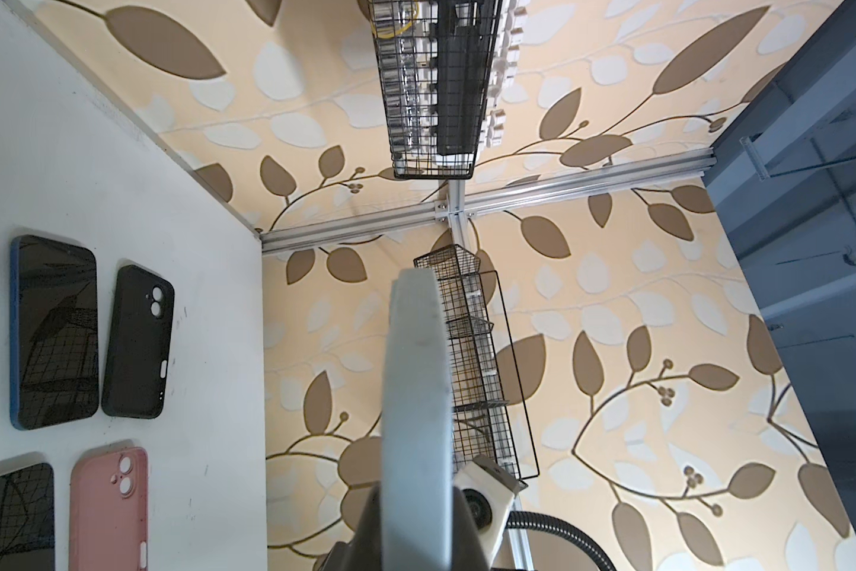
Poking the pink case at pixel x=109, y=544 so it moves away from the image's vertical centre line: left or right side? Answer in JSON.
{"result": "right"}
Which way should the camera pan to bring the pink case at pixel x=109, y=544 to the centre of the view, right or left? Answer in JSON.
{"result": "left"}
